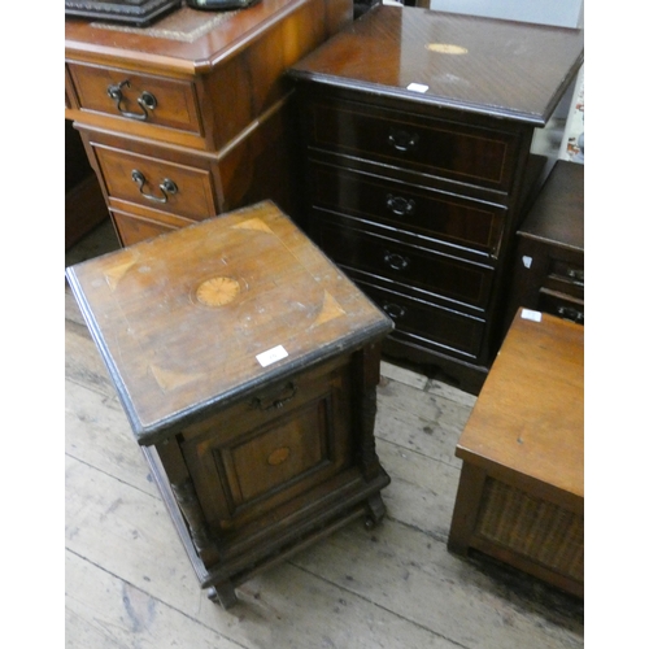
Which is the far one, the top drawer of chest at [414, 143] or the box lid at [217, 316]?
Looks like the top drawer of chest.
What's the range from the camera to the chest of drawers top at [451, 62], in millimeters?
I'd estimate 1569 mm.
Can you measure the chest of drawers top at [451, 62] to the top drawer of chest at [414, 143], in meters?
Close to 0.153 m.
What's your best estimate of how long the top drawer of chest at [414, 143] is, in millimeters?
That's around 351 mm.
